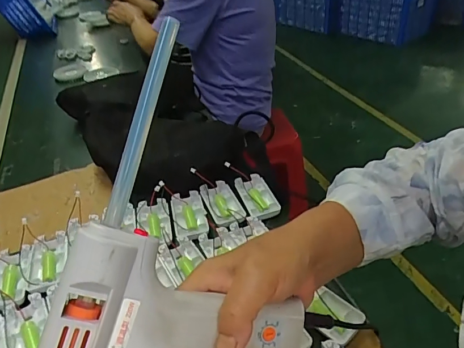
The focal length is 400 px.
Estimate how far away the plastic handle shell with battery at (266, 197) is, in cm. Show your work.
Opposite edges: (240, 177), (265, 219)
Real span ≈ 7.2 cm
Apparent span = √((265 - 240)² + (219 - 177)²) = 49 px
Depth = focal length × real span / apparent span = 400 × 7.2 / 49 = 58.8 cm
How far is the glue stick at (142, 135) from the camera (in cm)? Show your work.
Opposite edges: (171, 17), (111, 226)
Real span ≈ 14.5 cm
Apparent span = √((171 - 111)² + (226 - 17)²) = 217 px
Depth = focal length × real span / apparent span = 400 × 14.5 / 217 = 26.7 cm
